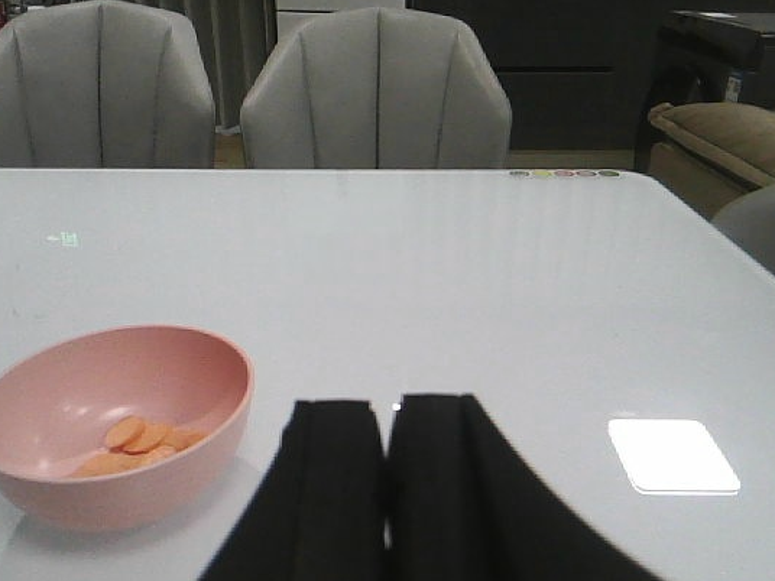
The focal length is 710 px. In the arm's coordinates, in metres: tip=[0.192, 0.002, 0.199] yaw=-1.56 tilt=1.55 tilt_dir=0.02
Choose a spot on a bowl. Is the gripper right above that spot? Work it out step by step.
Bowl: pixel (41, 421)
Spot straight below the gripper: (386, 452)
Error right in the picture ≈ -0.188 m
Error up in the picture ≈ 0.224 m
Picture right, in the arm's axes = (cos(yaw), sin(yaw)) = (cos(-1.56), sin(-1.56)) = (0.011, -1.000)
Picture up, in the arm's axes = (-sin(yaw), cos(yaw)) = (1.000, 0.011)
Move = error right × picture right + error up × picture up = -0.188 × (0.011, -1.000) + 0.224 × (1.000, 0.011) = (0.222, 0.190) m
New position = tip + move = (0.192, 0.002) + (0.222, 0.190) = (0.414, 0.192) m
Distance to move = √(0.222² + 0.190²) = 0.292 m
Lined up (within 0.02 m)? 0.292 ≥ 0.02, so no
